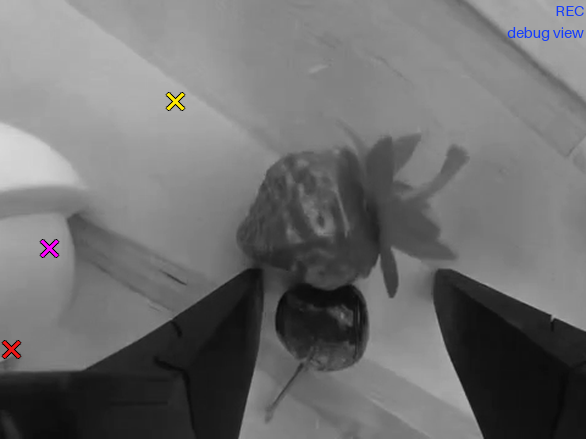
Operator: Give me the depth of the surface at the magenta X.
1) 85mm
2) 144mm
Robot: 1
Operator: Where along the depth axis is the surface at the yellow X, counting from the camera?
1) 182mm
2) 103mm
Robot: 2
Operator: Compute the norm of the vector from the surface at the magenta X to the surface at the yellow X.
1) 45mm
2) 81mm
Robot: 1
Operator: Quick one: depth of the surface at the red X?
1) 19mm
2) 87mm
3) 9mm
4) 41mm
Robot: 2
